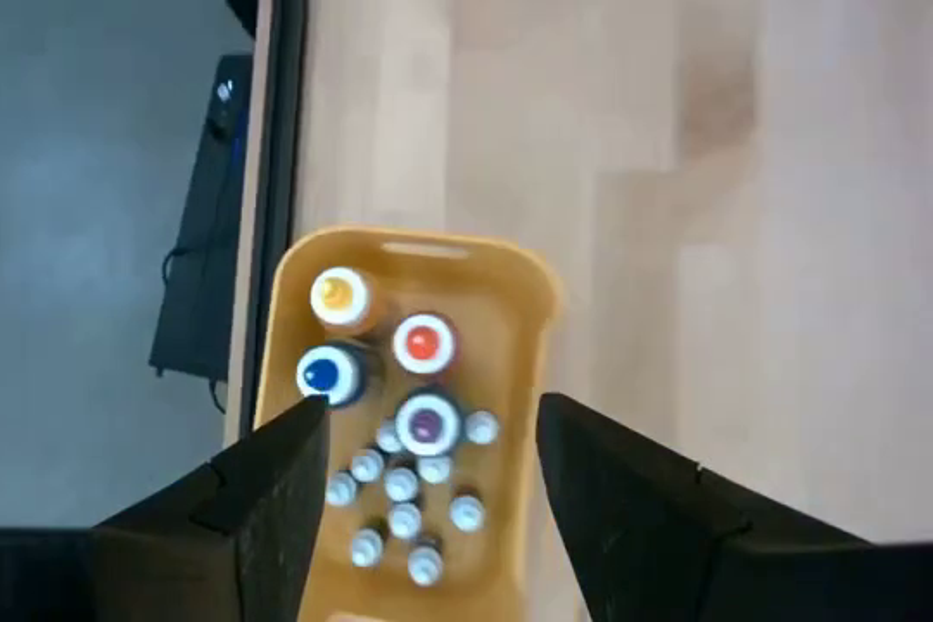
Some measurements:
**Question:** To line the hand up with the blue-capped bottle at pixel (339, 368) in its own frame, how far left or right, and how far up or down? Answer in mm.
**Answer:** 32 mm left / 55 mm down.

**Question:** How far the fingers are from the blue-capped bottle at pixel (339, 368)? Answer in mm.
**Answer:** Approximately 150 mm.

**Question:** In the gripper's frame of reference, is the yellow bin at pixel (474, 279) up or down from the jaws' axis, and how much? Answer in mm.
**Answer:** 35 mm down.

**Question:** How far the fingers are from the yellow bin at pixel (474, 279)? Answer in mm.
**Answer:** Approximately 223 mm.

